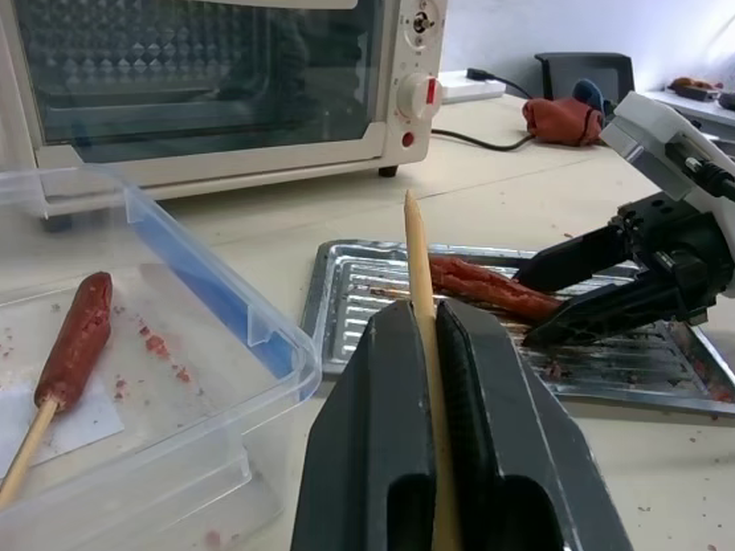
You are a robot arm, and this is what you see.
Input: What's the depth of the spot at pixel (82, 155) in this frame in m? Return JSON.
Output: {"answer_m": 0.323}
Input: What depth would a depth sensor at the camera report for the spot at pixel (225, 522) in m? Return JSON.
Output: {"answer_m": 0.165}
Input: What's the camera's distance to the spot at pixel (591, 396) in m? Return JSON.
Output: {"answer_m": 0.230}
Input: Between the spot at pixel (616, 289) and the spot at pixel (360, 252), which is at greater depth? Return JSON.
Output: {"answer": "spot at pixel (360, 252)"}
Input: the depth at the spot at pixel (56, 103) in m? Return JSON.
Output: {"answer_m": 0.308}
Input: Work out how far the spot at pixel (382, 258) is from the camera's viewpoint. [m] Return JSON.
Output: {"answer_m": 0.338}
